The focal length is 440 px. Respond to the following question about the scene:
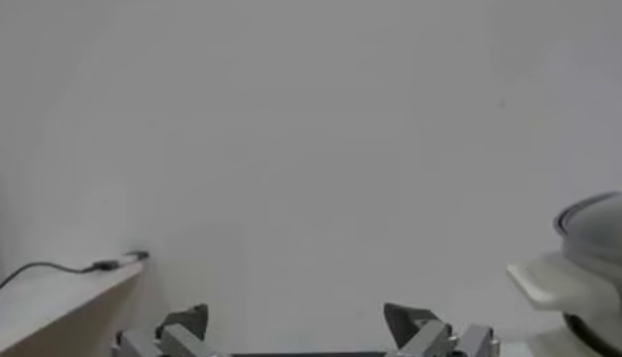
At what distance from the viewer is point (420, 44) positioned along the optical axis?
61.5cm

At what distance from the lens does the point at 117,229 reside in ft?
2.19

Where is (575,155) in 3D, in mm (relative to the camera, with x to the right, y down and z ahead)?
(345, -29, 605)

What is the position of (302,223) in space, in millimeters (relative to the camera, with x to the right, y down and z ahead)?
(-13, 67, 642)

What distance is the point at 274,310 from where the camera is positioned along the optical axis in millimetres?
655

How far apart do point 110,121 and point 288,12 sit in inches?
12.30

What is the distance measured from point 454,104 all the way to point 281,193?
0.27 meters

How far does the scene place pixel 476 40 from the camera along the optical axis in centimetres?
60.8

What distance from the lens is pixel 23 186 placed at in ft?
2.23

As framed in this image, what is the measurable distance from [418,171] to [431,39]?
0.579ft

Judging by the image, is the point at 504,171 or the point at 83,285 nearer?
the point at 83,285

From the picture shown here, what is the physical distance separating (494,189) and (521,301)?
164 millimetres

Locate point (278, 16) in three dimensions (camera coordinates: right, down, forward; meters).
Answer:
(-0.046, -0.226, 0.630)

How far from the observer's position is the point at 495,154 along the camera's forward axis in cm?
61.4

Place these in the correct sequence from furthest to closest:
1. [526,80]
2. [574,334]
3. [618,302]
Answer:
1. [526,80]
2. [574,334]
3. [618,302]

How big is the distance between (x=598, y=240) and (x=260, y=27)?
0.48m

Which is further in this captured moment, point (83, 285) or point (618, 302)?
point (83, 285)

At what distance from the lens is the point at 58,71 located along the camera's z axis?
0.67 metres

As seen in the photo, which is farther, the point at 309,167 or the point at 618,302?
the point at 309,167

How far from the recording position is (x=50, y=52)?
0.67 metres

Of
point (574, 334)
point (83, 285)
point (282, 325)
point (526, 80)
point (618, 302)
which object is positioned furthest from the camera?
point (282, 325)

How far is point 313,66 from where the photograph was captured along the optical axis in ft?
2.06

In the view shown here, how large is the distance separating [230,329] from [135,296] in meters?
0.16
